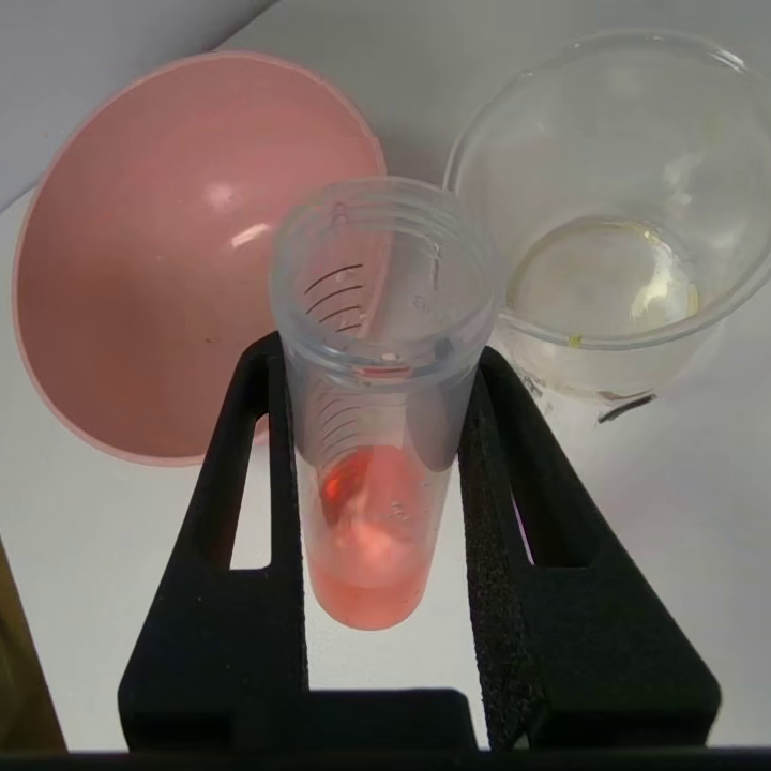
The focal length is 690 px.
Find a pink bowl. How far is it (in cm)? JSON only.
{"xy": [181, 172], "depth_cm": 29.6}
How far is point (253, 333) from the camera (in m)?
0.302
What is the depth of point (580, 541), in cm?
8.2
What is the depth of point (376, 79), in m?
0.312
